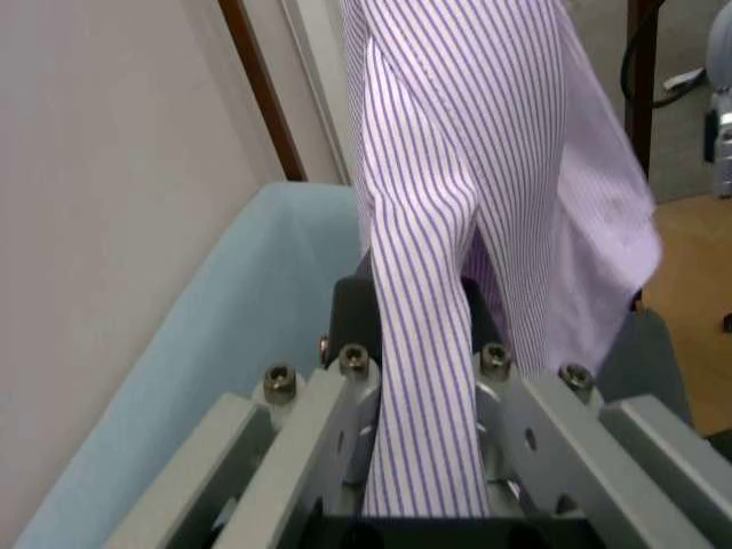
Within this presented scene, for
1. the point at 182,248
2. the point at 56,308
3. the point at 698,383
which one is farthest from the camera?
the point at 698,383

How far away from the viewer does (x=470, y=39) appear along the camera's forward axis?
125mm

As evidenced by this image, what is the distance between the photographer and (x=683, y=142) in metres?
1.492

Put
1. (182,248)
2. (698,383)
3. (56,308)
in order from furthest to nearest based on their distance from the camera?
(698,383) → (182,248) → (56,308)

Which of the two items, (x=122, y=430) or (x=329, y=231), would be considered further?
(x=329, y=231)

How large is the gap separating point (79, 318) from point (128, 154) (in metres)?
0.208

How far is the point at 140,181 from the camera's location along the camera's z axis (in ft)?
1.951

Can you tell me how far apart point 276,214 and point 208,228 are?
12.9 cm

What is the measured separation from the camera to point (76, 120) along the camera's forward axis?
20.25 inches

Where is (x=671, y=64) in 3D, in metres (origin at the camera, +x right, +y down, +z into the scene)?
(1.433, -0.735, 1.703)

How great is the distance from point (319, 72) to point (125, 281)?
79.4 cm

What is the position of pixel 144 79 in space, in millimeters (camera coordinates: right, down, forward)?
(-367, -250, 624)

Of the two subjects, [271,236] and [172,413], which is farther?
[271,236]

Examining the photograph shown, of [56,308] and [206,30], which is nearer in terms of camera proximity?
[56,308]

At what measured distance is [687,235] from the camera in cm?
123.1

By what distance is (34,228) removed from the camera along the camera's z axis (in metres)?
0.453

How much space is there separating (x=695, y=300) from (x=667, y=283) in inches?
3.12

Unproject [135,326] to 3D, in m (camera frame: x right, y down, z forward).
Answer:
(-0.341, 0.056, 0.557)

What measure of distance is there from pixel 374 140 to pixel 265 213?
0.656 metres

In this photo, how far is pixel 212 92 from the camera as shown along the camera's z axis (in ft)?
2.523

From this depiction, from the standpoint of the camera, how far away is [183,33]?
0.718 m

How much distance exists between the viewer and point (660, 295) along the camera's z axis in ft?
3.721

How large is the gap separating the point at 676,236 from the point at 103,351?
5.282 ft
